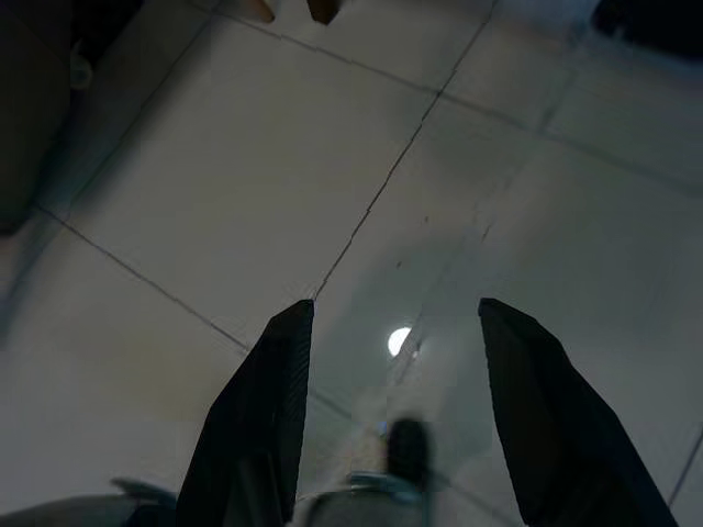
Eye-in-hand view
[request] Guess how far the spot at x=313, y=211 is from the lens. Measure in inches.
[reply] It's roughly 32.3 in from the lens.
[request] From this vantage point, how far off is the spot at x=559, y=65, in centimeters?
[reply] 83.7 cm, roughly.
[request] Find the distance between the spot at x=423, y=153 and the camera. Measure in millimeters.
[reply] 814 mm, roughly.
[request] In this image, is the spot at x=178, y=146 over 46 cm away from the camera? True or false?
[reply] true
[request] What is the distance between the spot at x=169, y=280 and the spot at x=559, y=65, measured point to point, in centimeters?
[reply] Just about 84.1 cm.
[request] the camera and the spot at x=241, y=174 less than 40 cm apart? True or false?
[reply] false
